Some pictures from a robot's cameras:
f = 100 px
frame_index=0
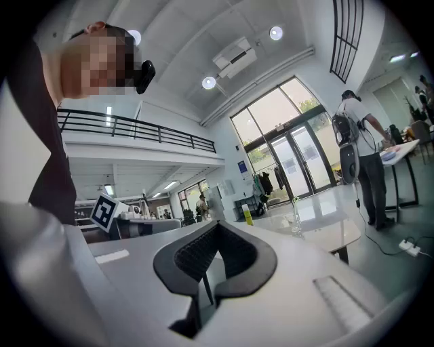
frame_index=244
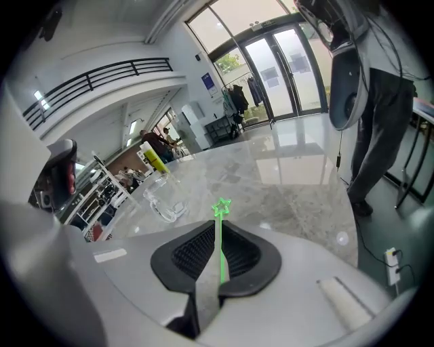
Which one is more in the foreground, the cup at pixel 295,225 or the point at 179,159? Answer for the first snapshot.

the cup at pixel 295,225

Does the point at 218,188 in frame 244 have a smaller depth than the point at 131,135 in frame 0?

yes

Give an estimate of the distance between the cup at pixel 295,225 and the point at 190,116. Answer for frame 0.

16.4 feet

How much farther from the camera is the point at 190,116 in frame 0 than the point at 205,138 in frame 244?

2.8 feet

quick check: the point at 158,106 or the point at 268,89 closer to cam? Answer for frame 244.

the point at 268,89

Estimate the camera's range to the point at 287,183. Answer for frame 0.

10.6 feet

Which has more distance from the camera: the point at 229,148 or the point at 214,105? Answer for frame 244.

the point at 214,105

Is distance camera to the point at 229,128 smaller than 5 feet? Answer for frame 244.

no

